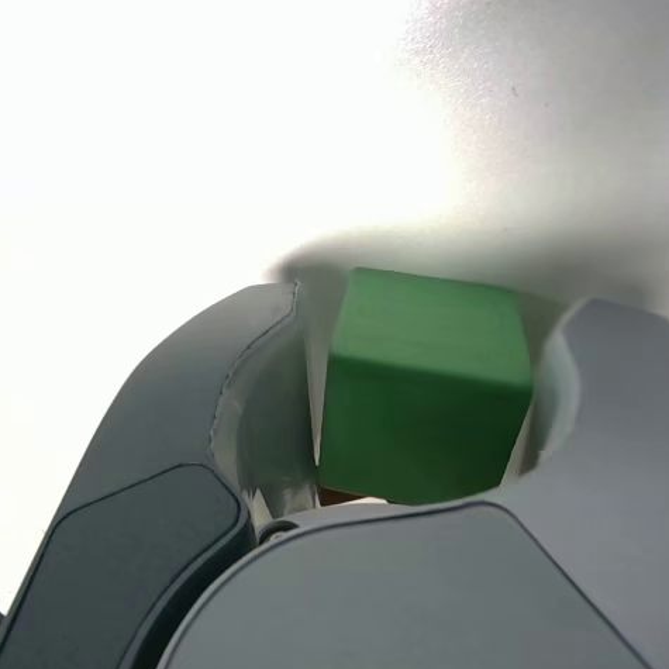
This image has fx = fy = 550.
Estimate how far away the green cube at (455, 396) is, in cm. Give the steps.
True span ≈ 3.8 cm
Endpoints: (327, 377), (528, 407)
Span in pixels = sqrt((528 - 327)^2 + (407 - 377)^2) = 203 px
Depth = focal length * true span / span in pixels = 550 * 3.8 / 203 = 10.3 cm
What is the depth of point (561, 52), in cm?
10.5
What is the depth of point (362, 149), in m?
0.12
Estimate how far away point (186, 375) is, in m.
0.09
